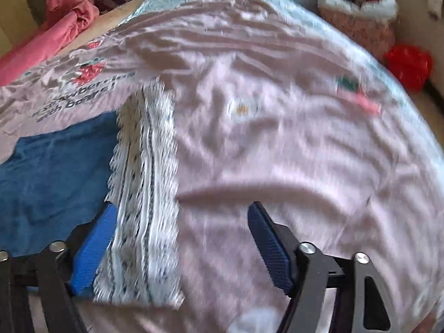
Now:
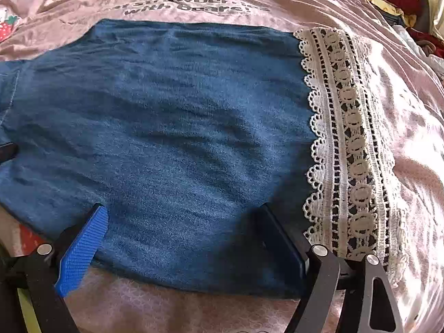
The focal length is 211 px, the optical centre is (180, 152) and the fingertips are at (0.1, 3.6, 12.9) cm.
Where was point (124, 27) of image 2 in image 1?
[30, 143]
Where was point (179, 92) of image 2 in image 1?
[47, 194]
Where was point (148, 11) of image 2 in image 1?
[48, 117]
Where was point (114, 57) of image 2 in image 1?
[24, 173]
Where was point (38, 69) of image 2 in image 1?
out of view
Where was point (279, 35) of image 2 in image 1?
[106, 117]
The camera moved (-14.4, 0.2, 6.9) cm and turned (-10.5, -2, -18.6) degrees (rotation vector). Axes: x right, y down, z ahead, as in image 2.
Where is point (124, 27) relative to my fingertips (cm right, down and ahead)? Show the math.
Same point in image 1: (30, 143)
Lens distortion: too large to triangulate
Estimated depth ≈ 20.4 cm
Right of the camera ≈ -6.3 cm
Down from the camera ≈ -14.1 cm
From the fingertips = (right, down, depth) - fingertips = (-6.3, -14.1, 20.4) - (0.1, 3.6, 12.9) = (-6.4, -17.7, 7.5) cm
Is that point where the fingertips would close? no
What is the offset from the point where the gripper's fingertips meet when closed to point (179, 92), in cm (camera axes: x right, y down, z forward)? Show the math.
Same point in image 1: (47, 194)
Lens distortion: too large to triangulate
Estimated depth ≈ 13.6 cm
Right of the camera = (x - centre x) × depth / focal length = (179 - 180) × 13.6 / 211 = -0.1 cm
Down from the camera = (y - centre y) × depth / focal length = (92 - 152) × 13.6 / 211 = -3.9 cm
From the fingertips = (right, down, depth) - fingertips = (-0.1, -3.9, 13.6) - (0.1, 3.6, 12.9) = (-0.2, -7.5, 0.7) cm
Is that point where the fingertips would close? no
